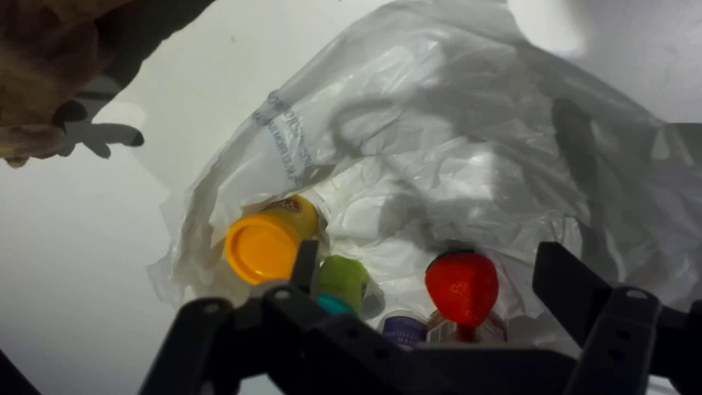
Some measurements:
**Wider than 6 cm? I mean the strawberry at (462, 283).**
no

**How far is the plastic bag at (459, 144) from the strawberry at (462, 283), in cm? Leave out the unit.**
8.2

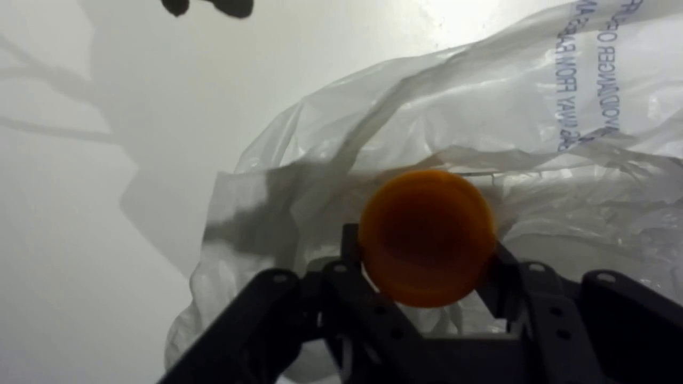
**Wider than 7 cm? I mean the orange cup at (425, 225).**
no

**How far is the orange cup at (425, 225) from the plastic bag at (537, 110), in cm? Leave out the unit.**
5.4

